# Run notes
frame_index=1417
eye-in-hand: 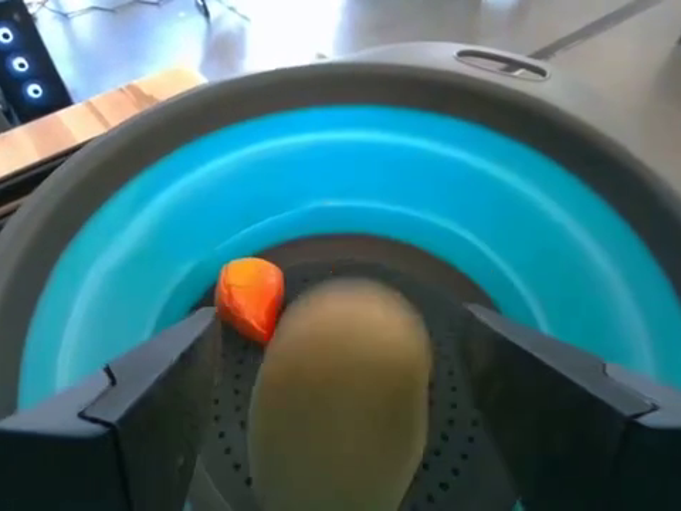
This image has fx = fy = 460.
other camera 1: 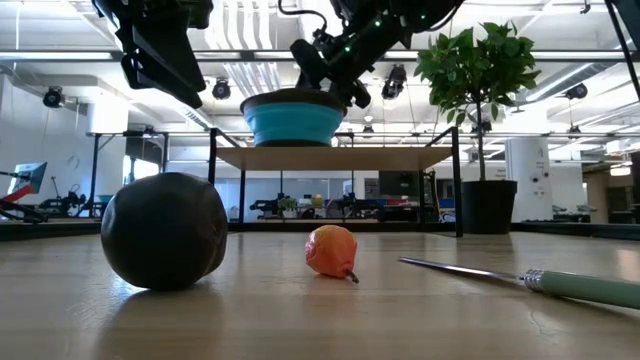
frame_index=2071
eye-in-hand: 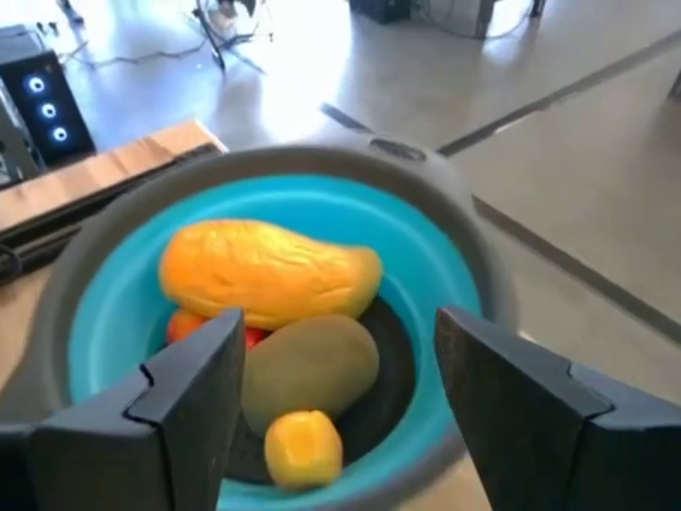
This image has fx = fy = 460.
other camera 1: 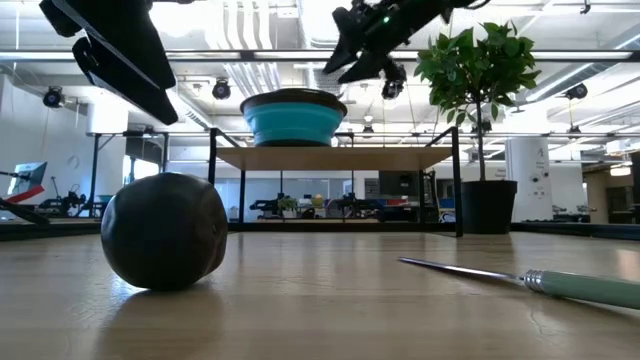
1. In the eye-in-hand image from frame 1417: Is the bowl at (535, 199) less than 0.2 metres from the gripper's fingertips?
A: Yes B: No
A
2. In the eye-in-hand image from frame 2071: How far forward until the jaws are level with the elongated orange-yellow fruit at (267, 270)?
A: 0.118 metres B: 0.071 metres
A
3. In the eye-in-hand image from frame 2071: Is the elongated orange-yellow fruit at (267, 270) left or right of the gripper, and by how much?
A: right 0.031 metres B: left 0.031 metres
B
